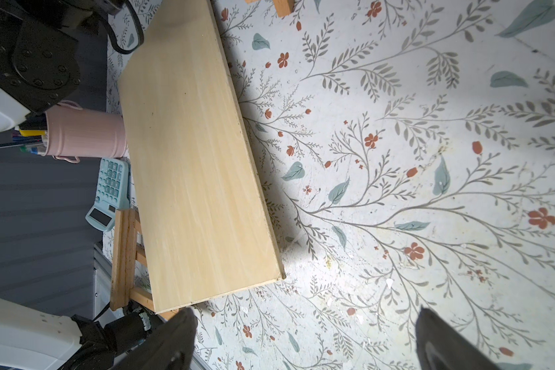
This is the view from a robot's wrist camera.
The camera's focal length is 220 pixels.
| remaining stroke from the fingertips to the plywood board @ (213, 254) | 17.2 centimeters. |
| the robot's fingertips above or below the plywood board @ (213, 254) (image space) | Below. |
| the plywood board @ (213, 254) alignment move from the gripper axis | Left 13.0 centimeters and down 11.3 centimeters. |
